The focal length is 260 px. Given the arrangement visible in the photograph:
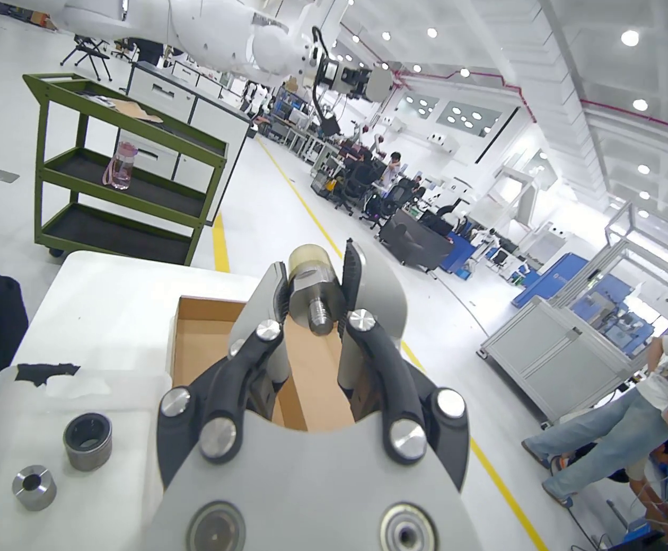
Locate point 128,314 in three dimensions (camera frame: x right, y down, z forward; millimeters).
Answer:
(-421, 80, 491)

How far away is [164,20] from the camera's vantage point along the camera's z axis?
13.89 inches

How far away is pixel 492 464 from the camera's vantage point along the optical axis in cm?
147.5

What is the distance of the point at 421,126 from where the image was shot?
19.194 ft

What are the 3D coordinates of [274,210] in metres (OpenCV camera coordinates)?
(-0.683, -0.729, 2.795)

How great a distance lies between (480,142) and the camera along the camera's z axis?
16.611 ft

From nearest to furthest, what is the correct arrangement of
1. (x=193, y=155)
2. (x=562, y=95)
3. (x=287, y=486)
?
(x=287, y=486), (x=193, y=155), (x=562, y=95)

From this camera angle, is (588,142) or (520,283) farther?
(520,283)

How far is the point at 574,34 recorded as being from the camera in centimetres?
237.4

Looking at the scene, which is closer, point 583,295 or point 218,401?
point 218,401

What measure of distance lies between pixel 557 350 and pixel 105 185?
3055mm

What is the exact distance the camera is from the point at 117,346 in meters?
0.44

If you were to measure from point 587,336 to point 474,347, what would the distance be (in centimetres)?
92.1

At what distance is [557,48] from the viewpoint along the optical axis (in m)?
2.50

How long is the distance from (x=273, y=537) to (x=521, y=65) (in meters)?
4.71

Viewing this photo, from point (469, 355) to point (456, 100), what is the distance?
5.76 m

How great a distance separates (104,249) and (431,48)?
20.456 feet

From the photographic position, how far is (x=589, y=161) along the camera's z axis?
12.285 ft

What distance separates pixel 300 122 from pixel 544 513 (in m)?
6.15

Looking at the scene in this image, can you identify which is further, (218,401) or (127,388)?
(127,388)

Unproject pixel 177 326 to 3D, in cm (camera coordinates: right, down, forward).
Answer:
(-33.5, 10.8, 52.5)

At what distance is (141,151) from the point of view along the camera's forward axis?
149.1 centimetres

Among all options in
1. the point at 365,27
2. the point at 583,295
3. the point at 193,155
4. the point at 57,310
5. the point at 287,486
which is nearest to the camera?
the point at 287,486
